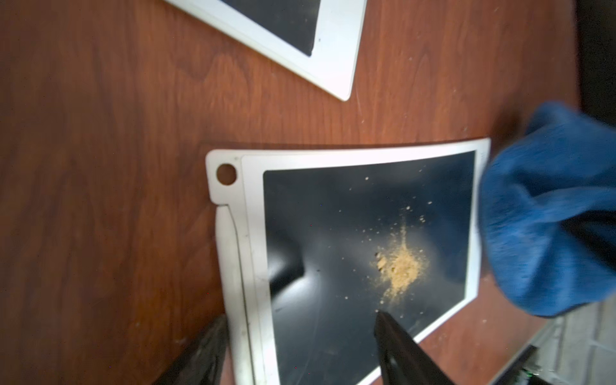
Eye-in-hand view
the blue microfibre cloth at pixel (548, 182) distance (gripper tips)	237 millimeters
